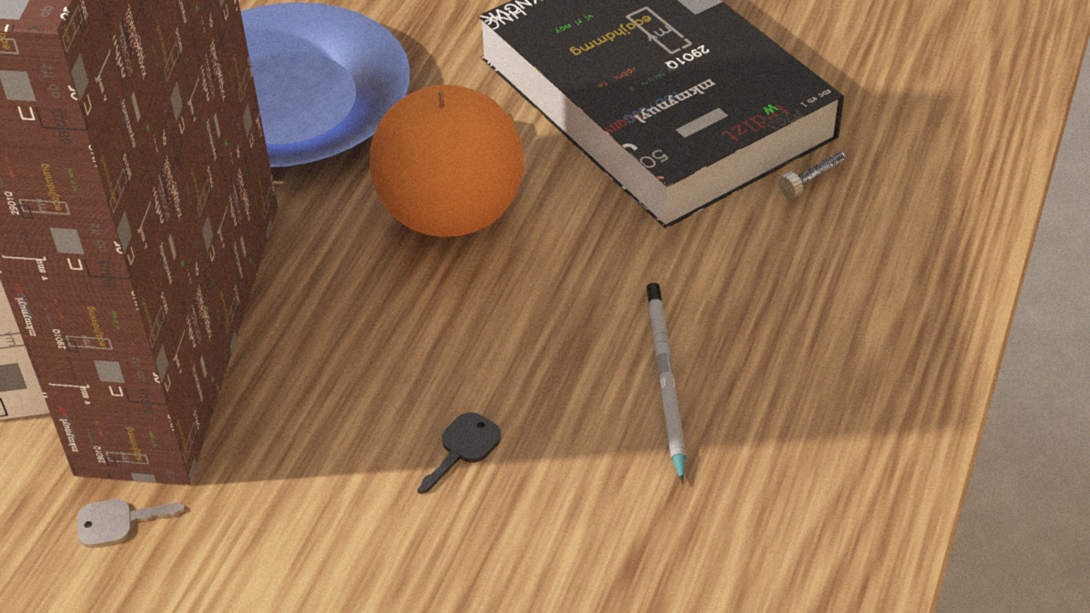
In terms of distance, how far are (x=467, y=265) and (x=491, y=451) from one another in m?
0.128

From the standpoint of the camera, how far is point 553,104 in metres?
0.987

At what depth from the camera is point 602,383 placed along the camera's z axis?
86.3cm

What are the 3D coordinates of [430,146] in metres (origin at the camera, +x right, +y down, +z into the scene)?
(-0.059, -0.082, 0.882)

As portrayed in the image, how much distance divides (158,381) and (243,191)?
0.148 meters

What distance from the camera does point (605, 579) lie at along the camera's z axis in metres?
0.784

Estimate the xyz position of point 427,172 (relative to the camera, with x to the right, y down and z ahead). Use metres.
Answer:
(-0.061, -0.069, 0.882)

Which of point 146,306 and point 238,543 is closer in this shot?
point 146,306

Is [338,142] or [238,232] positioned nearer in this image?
[238,232]

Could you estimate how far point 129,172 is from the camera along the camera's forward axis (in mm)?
709

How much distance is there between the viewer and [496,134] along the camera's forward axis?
89.3 centimetres

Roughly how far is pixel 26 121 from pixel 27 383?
0.716ft

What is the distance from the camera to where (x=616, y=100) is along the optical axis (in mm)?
961

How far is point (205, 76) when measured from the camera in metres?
0.804

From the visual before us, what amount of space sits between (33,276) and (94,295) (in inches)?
1.04

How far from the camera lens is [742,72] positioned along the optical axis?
975 mm
